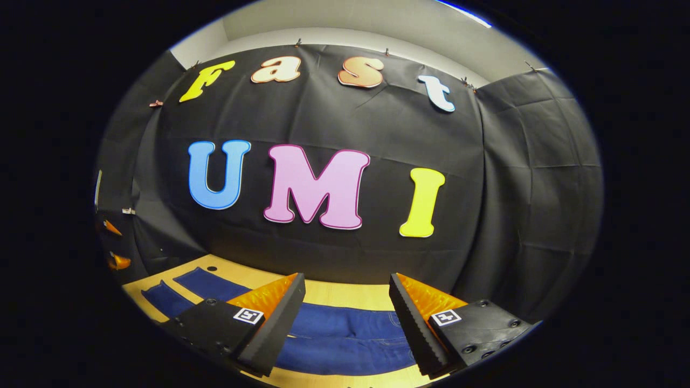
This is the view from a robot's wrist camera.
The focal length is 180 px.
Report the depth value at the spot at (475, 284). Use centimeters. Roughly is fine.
Its depth is about 60 centimeters.
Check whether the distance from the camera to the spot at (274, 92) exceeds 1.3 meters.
No
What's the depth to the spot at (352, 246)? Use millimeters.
Maybe 628 millimeters.
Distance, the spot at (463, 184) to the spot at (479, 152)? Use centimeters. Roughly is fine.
That's roughly 24 centimeters.
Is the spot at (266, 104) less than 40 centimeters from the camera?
No
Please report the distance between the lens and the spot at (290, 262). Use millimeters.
Looks like 625 millimeters.
